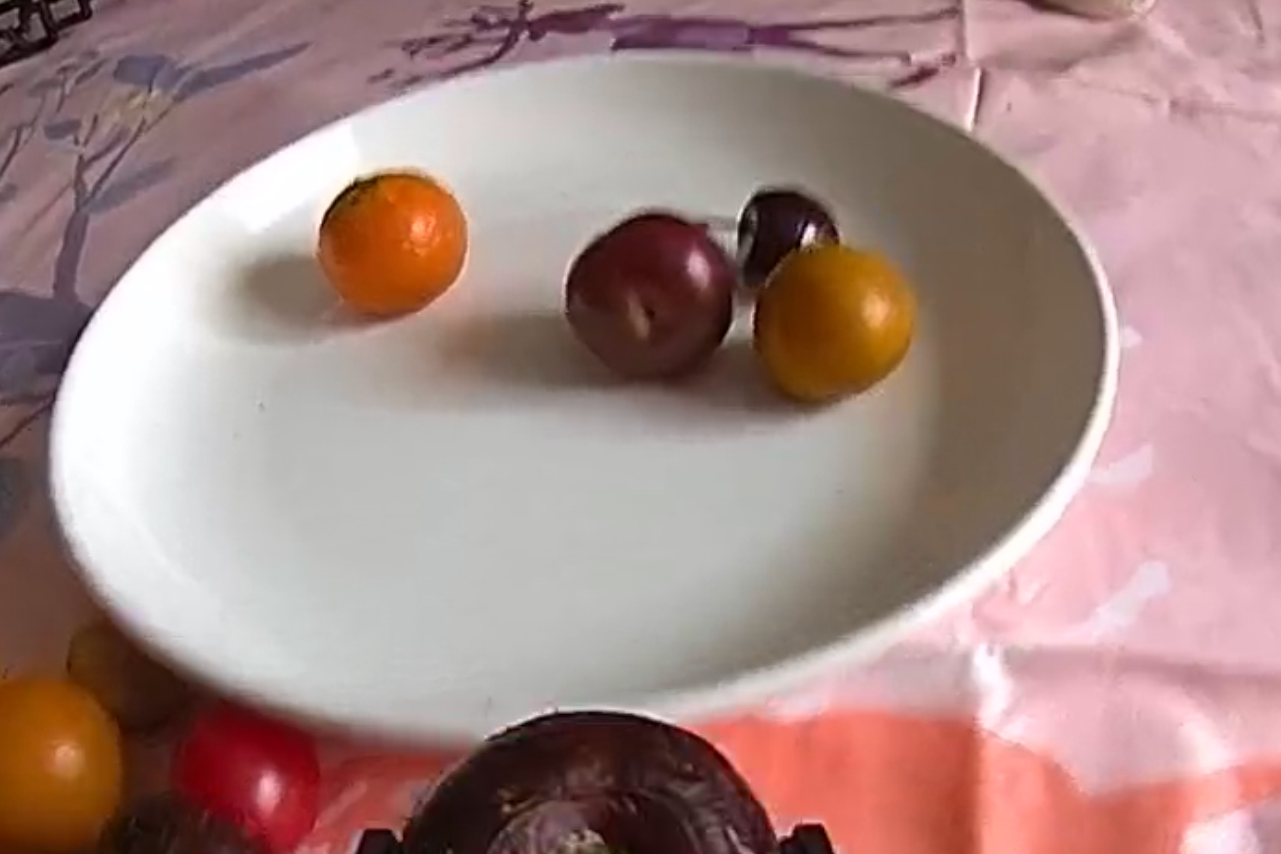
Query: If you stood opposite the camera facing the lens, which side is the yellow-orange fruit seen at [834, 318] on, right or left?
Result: left
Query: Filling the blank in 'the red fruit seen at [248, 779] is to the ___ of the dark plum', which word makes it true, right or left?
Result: left
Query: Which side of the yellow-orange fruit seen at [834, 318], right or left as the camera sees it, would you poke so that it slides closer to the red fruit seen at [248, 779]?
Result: right
